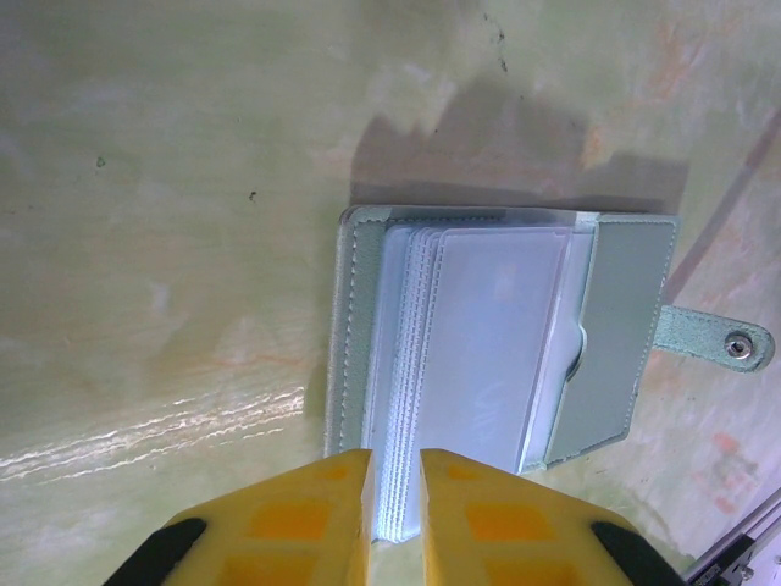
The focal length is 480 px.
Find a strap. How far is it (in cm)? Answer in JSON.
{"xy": [741, 347], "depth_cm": 19.9}
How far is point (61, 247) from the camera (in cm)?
8.6
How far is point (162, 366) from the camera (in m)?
0.103
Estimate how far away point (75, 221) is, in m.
0.086
